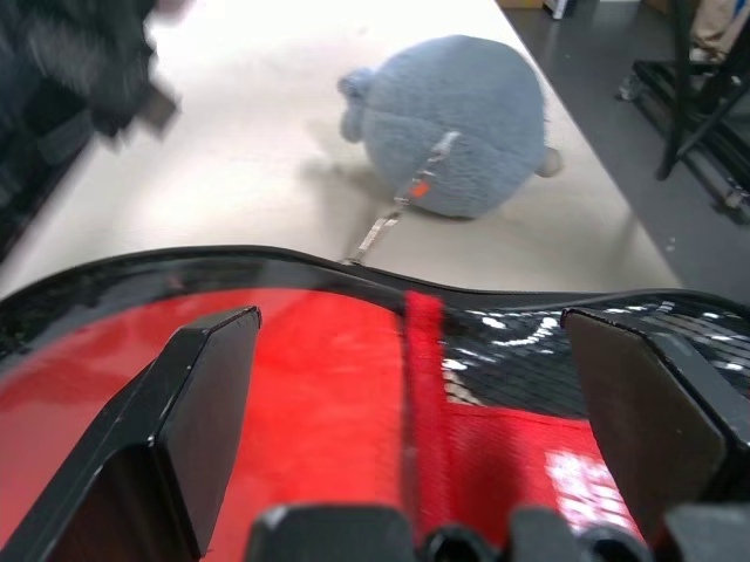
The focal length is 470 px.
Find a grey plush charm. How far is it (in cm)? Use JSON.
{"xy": [470, 87], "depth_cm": 19.8}
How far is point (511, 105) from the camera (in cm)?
20.0
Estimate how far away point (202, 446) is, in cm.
6.9
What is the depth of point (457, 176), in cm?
21.5
